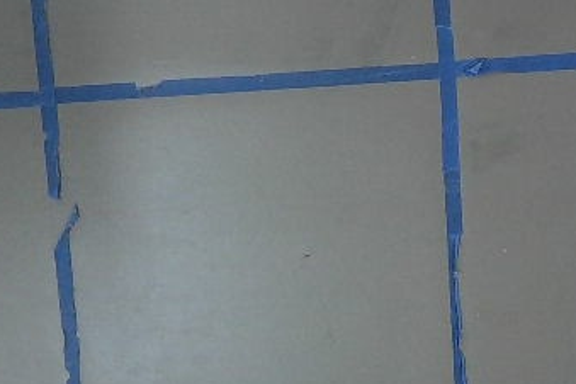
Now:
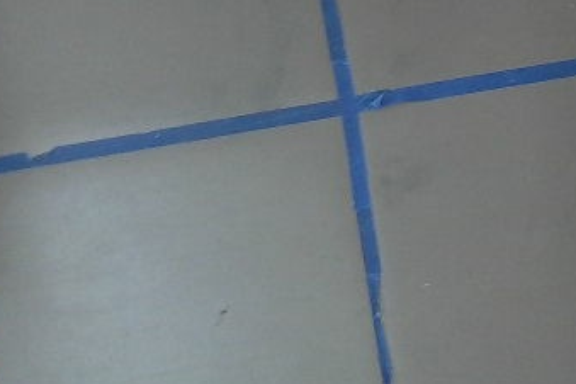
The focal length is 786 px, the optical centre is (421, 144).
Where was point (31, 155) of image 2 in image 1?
[139, 86]
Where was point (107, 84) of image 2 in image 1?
[221, 25]
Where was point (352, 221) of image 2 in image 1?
[439, 181]
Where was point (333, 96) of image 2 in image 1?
[434, 58]
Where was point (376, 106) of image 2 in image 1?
[474, 72]
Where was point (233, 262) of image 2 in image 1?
[321, 209]
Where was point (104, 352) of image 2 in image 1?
[187, 283]
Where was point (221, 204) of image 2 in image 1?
[316, 152]
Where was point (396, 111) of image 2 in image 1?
[493, 79]
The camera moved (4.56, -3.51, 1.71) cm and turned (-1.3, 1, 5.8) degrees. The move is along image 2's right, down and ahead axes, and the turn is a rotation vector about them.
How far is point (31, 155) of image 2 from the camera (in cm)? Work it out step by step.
In image 1: (139, 86)
Lens distortion: small
Corrected for the turn = (139, 86) rotated by (1.3, -1, -5.8) degrees = (118, 97)
Shift in x = 118 − 31 = 87 px
Pixels from centre = 118 − 421 = -303 px
Depth = (focal length × move right − pixels from centre × move ahead) / shift = (786 × 4.56 − (-303) × 1.71) / 87 = (3584.16 − (-518.13)) / 87 = 4102.29 / 87 = 47.2 cm
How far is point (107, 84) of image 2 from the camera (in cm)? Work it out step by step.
In image 1: (221, 25)
Lens distortion: small
Corrected for the turn = (221, 25) rotated by (1.3, -1, -5.8) degrees = (194, 28)
Shift in x = 194 − 107 = 87 px
Pixels from centre = 194 − 421 = -227 px
Depth = (focal length × move right − pixels from centre × move ahead) / shift = (786 × 4.56 − (-227) × 1.71) / 87 = (3584.16 − (-388.17)) / 87 = 3972.33 / 87 = 45.7 cm
